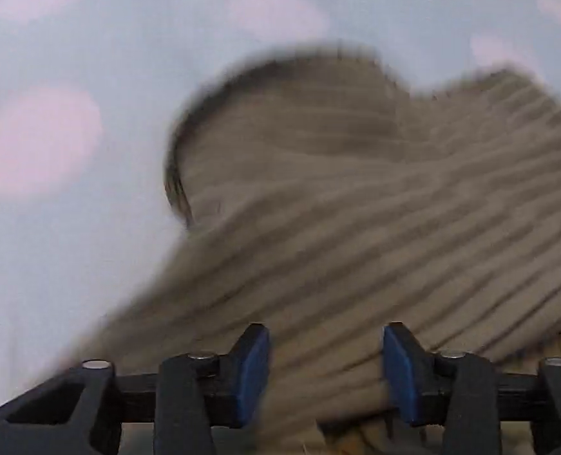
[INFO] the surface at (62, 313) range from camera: 7.2in
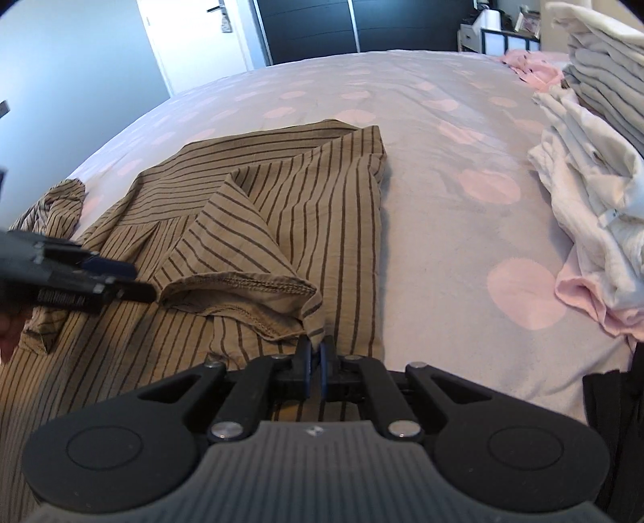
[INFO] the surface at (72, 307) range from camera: 5.9in
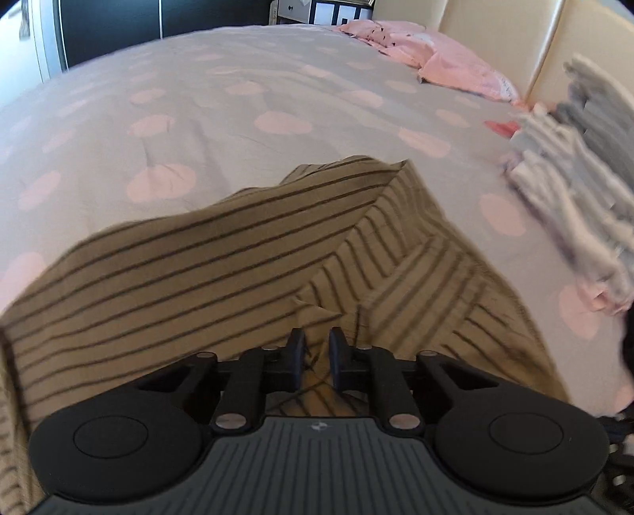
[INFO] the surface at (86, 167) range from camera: 10.2in
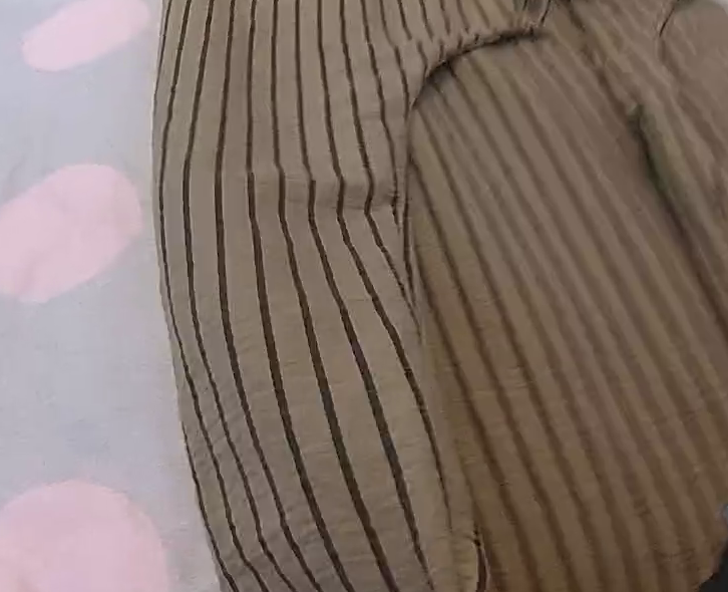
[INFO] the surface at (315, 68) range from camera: 13.8in
